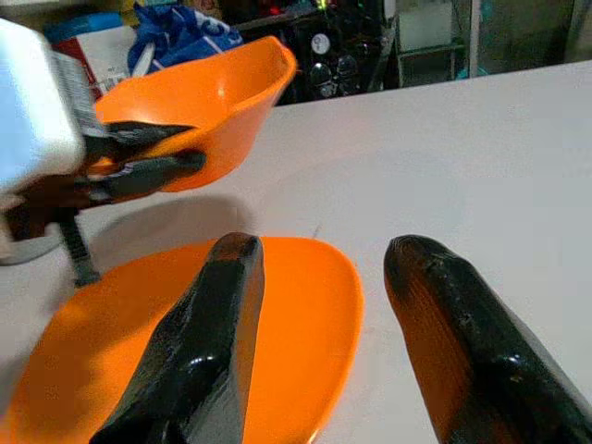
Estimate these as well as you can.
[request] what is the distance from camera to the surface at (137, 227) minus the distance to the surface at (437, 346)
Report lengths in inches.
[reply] about 13.0 inches
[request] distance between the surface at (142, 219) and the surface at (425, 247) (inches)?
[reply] about 15.0 inches
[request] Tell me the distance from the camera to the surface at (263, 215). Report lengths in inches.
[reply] about 14.0 inches
